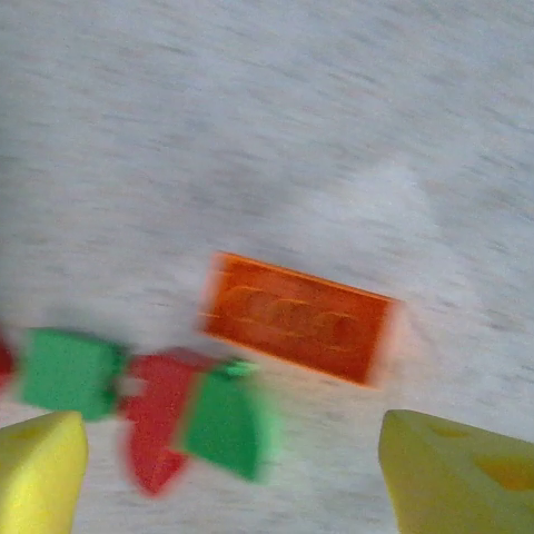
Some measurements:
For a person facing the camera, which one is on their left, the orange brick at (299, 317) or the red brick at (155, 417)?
the orange brick
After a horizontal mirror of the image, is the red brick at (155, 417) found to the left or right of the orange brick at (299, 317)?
right
